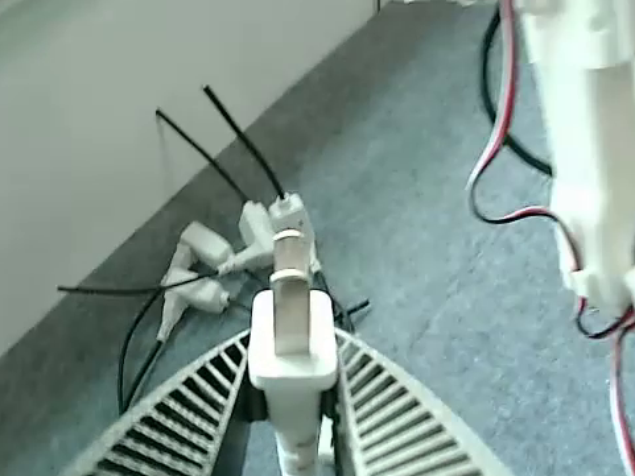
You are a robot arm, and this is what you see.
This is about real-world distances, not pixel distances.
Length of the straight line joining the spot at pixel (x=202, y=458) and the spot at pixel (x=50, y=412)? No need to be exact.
44cm
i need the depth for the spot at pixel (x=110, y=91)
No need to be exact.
52cm
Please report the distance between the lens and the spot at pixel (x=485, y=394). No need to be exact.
41cm
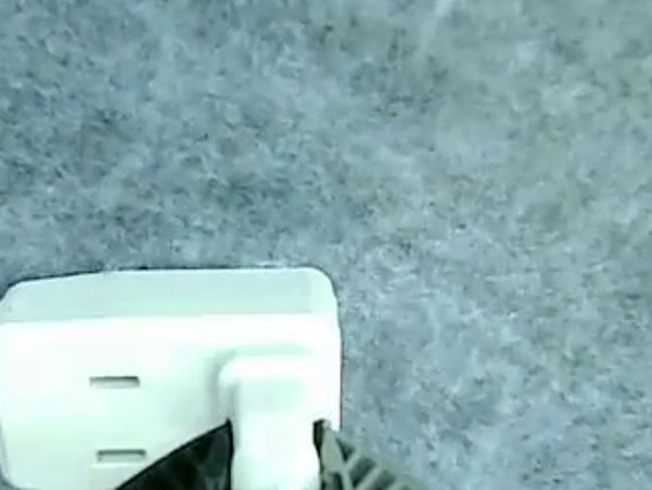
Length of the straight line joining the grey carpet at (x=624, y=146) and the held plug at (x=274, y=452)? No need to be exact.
6cm
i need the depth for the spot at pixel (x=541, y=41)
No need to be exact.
13cm
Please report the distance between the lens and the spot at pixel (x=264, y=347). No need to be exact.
12cm
